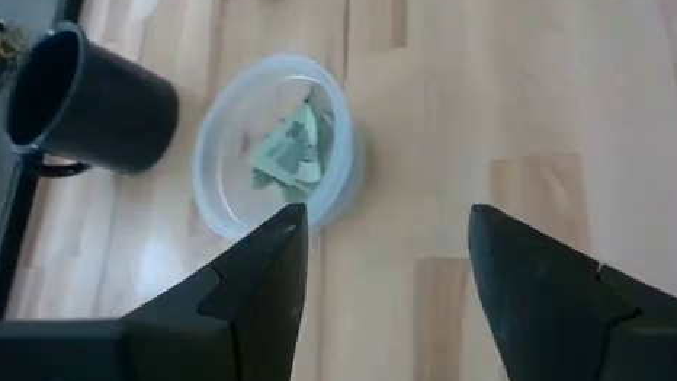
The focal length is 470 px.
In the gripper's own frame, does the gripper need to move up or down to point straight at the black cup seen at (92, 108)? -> down
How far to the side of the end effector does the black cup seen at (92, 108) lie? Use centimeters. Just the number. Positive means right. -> -18.6
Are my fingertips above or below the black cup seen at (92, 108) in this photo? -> below
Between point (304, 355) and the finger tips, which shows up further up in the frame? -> the finger tips
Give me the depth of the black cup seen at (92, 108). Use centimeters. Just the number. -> 32.1
